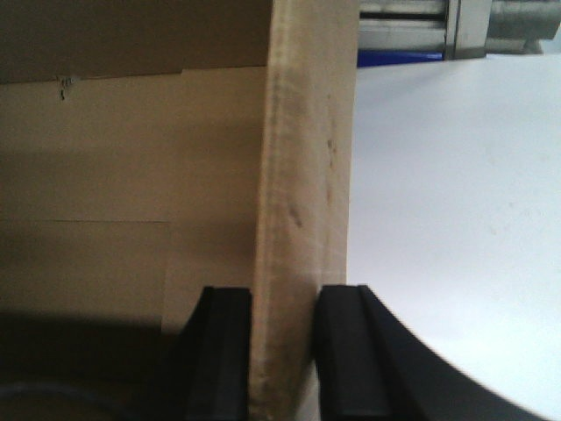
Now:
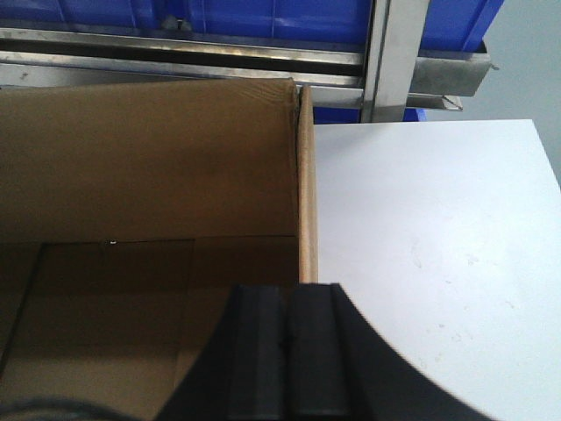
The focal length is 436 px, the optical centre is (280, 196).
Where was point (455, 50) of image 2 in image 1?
out of view
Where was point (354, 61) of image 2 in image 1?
[437, 9]
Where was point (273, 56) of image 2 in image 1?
[365, 8]
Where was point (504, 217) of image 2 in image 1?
out of view
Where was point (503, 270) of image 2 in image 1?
out of view
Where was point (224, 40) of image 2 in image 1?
out of view
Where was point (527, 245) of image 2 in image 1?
out of view
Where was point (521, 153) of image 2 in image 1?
out of view
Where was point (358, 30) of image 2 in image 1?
out of view
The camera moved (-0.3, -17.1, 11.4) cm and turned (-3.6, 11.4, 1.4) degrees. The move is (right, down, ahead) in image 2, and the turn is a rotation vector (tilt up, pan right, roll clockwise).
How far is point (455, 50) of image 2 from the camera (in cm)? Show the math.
Same point in image 1: out of view, so can't triangulate
Estimated depth ≈ 66.5 cm
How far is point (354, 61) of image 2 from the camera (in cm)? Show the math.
Same point in image 1: (437, 9)
Lens distortion: small
Without the rotation = (437, 9) rotated by (3.6, -11.4, -1.4) degrees = (343, -17)
Parallax in y = -17 - 61 = -78 px
Pixels from centre = -17 - 196 = -213 px
Depth = (focal length × move down - pixels from centre × move ahead) / parallax = (436 × (-17.1) - (-213) × 11.4) / (-78) = (-7455.6 - (-2428.2)) / (-78) = -5027.4 / (-78) = 64.5 cm
